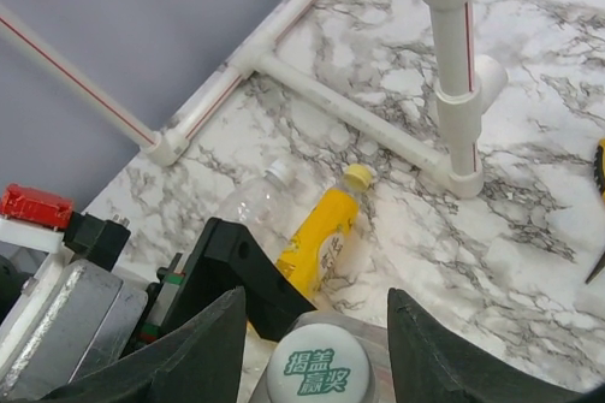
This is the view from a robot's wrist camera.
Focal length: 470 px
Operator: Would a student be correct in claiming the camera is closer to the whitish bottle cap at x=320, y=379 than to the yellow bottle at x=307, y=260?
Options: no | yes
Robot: yes
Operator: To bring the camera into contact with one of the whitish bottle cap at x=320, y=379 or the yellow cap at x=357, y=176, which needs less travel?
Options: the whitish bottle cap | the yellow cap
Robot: the whitish bottle cap
